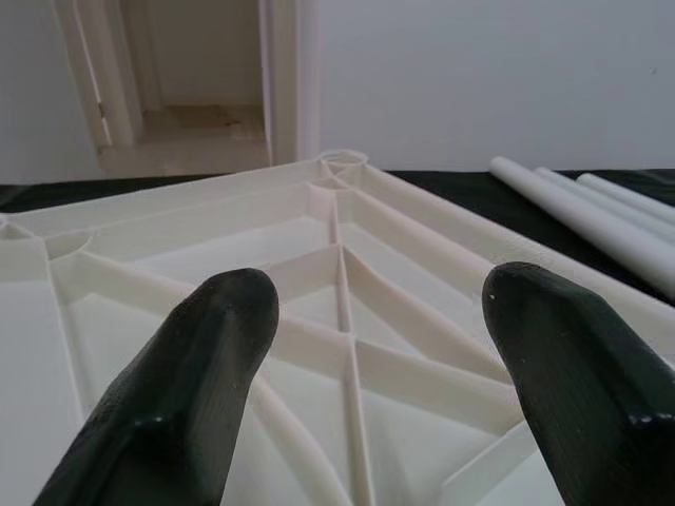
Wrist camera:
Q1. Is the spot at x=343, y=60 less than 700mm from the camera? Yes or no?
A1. Yes

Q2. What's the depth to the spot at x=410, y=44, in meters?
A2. It's 0.541m away.

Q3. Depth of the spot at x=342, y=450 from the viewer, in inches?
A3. About 6.6in from the camera.

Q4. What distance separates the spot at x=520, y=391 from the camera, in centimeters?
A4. Depth: 8.6cm.

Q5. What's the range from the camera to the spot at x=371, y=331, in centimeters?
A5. The depth is 23.7cm.

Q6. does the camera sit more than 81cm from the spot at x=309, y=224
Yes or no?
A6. No

